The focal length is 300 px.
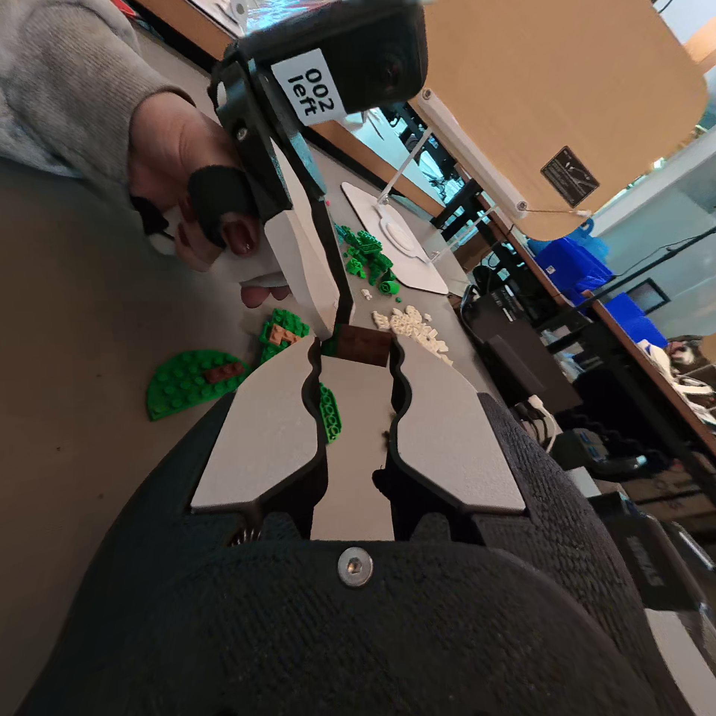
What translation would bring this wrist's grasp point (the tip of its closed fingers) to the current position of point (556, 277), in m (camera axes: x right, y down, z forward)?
(1.077, -0.429, 1.483)

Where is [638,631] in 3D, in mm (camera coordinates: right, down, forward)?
(43, 42, 46)

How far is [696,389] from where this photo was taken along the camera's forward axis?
127.1cm

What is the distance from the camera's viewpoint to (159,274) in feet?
0.644

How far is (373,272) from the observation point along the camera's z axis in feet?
1.257

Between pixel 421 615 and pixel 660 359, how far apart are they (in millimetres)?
1904

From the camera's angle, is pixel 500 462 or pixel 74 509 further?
pixel 74 509

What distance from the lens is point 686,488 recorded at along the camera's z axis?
1992 mm

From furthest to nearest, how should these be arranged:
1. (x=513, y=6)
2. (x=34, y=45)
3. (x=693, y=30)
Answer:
1. (x=693, y=30)
2. (x=513, y=6)
3. (x=34, y=45)

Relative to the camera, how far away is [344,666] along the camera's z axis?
0.131 feet

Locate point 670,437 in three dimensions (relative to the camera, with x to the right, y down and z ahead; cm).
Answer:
(124.3, 31.7, 119.6)

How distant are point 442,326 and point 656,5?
4597 millimetres

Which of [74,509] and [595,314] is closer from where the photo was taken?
[74,509]

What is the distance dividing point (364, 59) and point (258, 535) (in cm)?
21.4

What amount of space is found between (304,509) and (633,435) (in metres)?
1.736

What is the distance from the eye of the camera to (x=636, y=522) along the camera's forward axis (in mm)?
291

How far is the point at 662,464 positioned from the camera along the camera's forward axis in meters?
1.219

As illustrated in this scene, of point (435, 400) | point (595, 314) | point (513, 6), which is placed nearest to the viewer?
point (435, 400)

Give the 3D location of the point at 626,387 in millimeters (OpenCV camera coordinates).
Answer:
(1186, 129, 1326)

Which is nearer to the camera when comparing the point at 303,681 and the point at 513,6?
the point at 303,681

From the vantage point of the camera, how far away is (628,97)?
36.5cm

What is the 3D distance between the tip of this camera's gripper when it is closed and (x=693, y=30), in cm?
462.7

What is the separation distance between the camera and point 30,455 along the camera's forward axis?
4.62 inches

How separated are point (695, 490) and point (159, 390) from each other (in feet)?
9.348

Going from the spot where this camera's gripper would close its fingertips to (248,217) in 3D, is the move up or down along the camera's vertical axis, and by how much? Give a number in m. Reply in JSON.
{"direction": "up", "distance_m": 0.055}

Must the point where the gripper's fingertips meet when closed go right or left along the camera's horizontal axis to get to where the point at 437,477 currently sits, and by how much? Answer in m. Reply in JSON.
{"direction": "right", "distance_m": 0.019}

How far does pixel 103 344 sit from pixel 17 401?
41 millimetres
